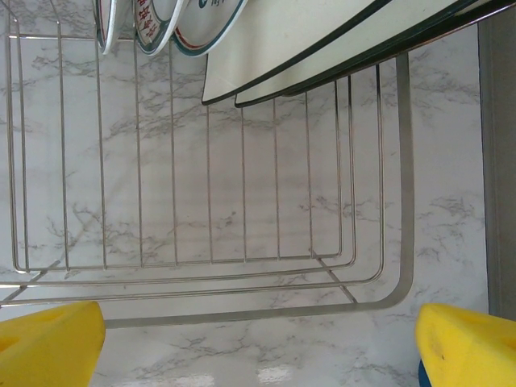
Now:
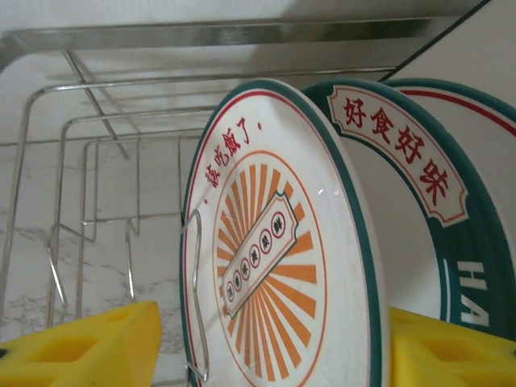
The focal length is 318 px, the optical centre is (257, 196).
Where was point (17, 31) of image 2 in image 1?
out of view
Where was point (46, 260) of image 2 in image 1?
out of view
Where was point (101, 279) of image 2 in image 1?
out of view
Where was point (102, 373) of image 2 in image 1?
on the gripper
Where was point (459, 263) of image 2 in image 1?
out of view
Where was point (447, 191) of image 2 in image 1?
out of view
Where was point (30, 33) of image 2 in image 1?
out of view
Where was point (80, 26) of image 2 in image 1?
out of view
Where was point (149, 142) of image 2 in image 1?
out of view
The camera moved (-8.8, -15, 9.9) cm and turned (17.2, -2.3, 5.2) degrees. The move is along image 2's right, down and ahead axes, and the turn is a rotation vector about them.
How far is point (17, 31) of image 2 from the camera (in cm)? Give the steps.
Match in image 1: out of view, so can't triangulate
Depth by eye ≈ 16.1 cm
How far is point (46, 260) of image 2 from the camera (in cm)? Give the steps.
Match in image 1: out of view, so can't triangulate
Depth by eye ≈ 23.7 cm
